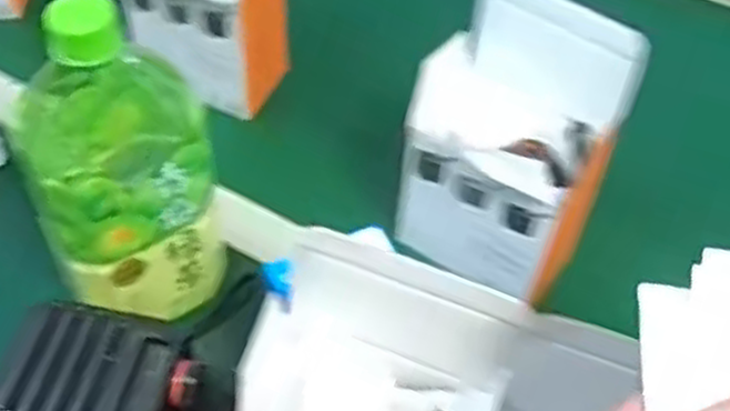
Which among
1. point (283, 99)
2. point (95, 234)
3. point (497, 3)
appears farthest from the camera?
point (283, 99)

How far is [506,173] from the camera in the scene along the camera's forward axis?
0.50 meters

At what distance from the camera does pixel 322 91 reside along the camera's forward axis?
751 millimetres

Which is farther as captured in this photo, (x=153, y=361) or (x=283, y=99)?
(x=283, y=99)

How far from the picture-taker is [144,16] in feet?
2.05

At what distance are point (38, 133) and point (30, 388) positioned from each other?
0.13 meters

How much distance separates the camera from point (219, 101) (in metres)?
0.66

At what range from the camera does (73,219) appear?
0.43 metres

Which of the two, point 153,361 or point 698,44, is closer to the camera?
point 153,361

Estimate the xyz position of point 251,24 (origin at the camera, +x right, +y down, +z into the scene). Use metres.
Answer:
(-0.078, -0.124, 0.602)

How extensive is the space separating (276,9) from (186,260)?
215 mm

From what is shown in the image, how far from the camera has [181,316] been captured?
0.54 meters

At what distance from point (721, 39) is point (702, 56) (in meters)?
0.02

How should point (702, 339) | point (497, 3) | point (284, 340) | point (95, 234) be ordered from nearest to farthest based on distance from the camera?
point (702, 339), point (284, 340), point (95, 234), point (497, 3)

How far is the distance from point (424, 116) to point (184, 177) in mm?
145

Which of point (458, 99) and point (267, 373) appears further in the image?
point (458, 99)

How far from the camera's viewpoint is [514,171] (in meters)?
0.49

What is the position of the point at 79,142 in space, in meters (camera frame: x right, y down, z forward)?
(-0.159, -0.035, 0.484)

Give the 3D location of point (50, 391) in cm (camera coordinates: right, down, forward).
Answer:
(-16.4, 9.7, 45.3)

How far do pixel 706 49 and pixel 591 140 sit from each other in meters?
0.38

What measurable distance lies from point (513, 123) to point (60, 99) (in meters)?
0.25

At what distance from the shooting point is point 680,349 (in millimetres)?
253

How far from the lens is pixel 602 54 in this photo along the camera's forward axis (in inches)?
18.55
